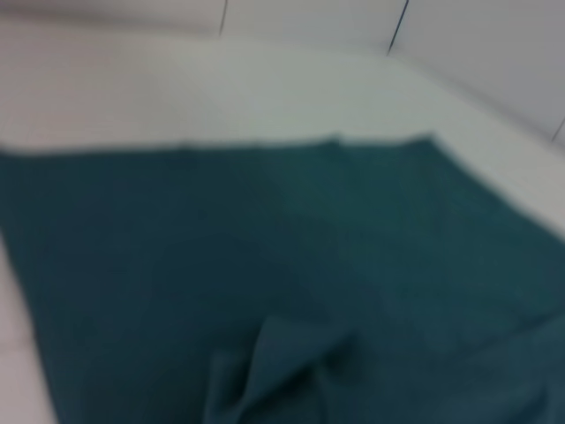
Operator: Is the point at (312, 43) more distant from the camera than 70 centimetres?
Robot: yes
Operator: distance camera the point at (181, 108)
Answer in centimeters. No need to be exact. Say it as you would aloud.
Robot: fifty-nine centimetres
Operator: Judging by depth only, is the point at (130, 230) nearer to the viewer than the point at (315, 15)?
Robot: yes
